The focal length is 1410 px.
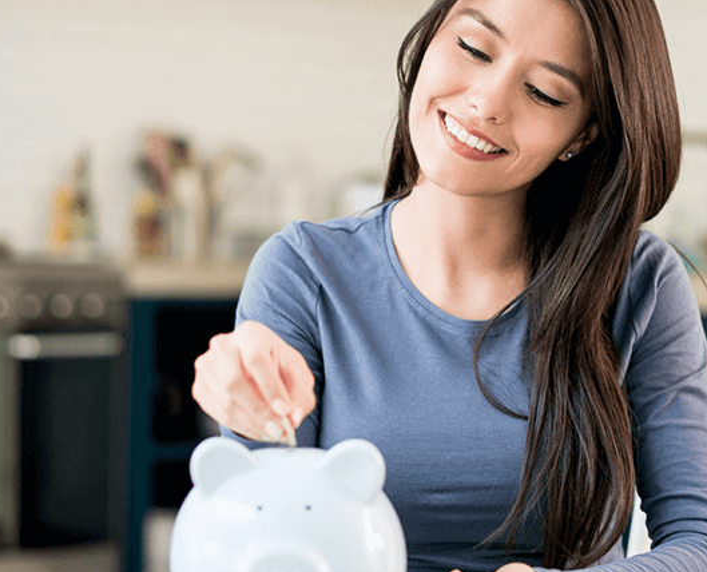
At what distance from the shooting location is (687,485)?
1341 millimetres

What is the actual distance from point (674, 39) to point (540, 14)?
115 inches

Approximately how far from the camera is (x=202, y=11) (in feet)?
14.5

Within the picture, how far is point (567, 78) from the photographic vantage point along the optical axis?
4.50ft

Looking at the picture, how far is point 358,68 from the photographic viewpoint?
4.72 meters

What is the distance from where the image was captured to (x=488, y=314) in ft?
4.90

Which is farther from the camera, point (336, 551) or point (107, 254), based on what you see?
point (107, 254)

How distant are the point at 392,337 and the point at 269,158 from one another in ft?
10.3

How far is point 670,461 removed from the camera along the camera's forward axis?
1360 millimetres

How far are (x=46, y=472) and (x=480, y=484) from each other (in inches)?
89.6

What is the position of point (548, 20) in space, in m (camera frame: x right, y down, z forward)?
(0.19, -0.26, 1.37)

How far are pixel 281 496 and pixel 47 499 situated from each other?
2698mm

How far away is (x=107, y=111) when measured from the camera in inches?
168

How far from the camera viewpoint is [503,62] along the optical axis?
4.51 feet

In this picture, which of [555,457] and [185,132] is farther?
[185,132]

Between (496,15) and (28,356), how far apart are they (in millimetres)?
2303

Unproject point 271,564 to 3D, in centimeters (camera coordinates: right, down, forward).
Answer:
(-5, 18, 91)

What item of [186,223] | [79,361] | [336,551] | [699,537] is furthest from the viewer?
[186,223]

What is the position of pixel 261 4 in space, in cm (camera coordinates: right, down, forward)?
(-30, -90, 452)

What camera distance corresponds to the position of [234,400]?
103 cm

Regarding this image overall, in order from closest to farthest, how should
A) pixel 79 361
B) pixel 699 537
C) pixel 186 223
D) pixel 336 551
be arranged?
pixel 336 551 → pixel 699 537 → pixel 79 361 → pixel 186 223

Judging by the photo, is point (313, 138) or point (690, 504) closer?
point (690, 504)

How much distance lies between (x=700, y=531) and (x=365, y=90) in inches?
141
